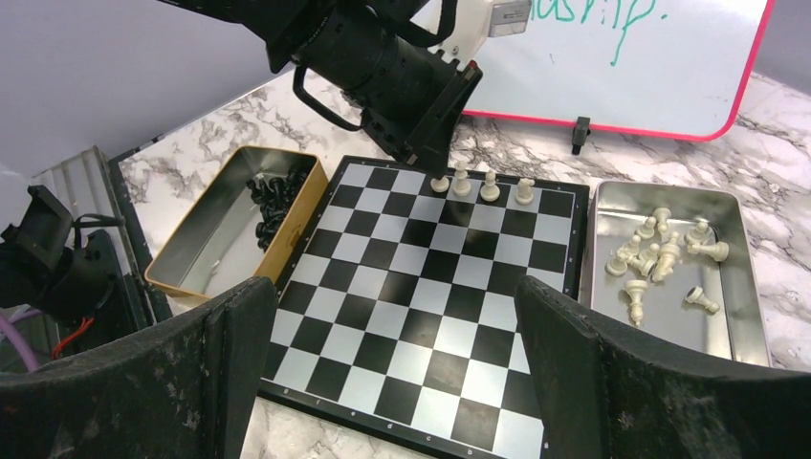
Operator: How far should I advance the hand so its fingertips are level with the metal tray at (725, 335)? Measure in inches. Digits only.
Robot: 2.7
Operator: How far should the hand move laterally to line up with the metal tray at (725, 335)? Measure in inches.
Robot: 10.4 right
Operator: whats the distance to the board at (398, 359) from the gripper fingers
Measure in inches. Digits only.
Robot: 8.7
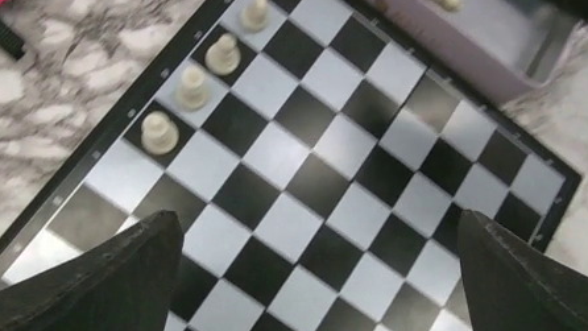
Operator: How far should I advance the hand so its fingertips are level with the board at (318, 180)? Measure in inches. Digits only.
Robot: 5.4
